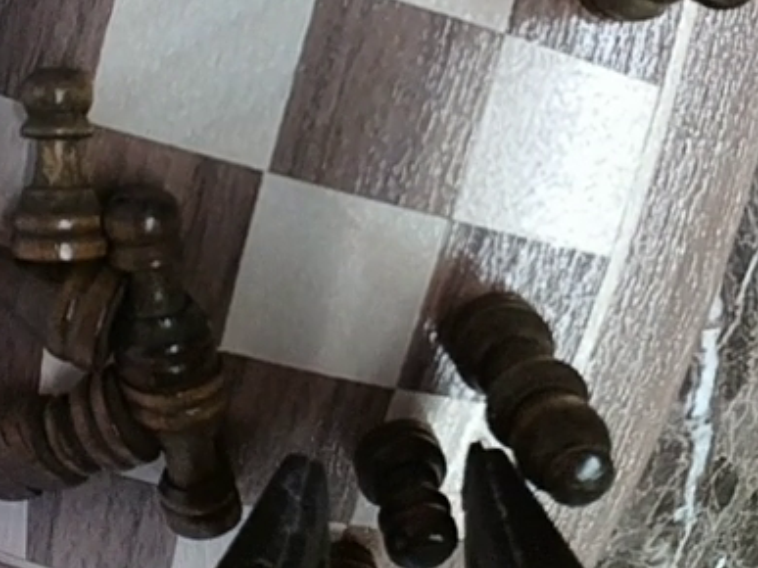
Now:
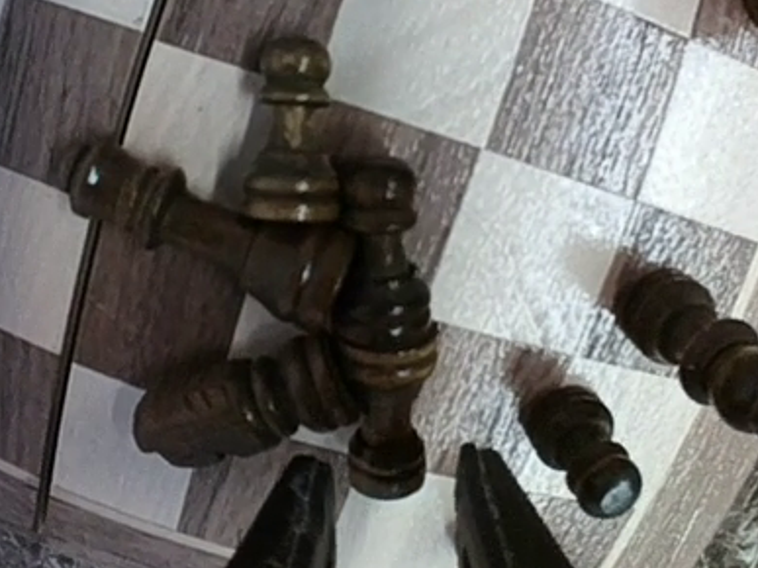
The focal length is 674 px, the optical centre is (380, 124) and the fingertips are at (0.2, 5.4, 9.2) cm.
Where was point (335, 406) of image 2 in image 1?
[120, 447]
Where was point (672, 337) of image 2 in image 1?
[489, 375]
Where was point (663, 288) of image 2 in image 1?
[485, 317]
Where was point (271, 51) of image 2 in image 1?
[25, 85]
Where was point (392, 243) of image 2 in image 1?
[160, 280]
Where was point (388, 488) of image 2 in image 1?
[198, 529]
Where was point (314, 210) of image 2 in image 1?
[78, 248]
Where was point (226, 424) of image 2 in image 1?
[23, 462]
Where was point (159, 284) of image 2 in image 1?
out of view
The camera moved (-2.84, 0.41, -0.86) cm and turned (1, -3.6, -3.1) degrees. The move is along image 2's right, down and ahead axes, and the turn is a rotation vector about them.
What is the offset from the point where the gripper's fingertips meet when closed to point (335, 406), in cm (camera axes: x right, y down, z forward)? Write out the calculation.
In image 1: (120, 447)
Lens distortion: too large to triangulate
Depth ≈ 9.7 cm
Right of the camera ≈ -0.7 cm
Down from the camera ≈ 4.3 cm
From the fingertips = (right, down, depth) − fingertips = (-0.7, 4.3, 9.7) − (0.2, 5.4, 9.2) = (-0.9, -1.1, 0.5) cm
Between the fingers? maybe
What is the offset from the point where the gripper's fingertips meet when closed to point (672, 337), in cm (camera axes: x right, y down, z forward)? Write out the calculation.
In image 1: (489, 375)
Lens distortion: too large to triangulate
Depth ≈ 10.0 cm
Right of the camera ≈ 4.8 cm
Down from the camera ≈ 3.5 cm
From the fingertips = (right, down, depth) − fingertips = (4.8, 3.5, 10.0) − (0.2, 5.4, 9.2) = (4.6, -1.9, 0.8) cm
Between the fingers? maybe
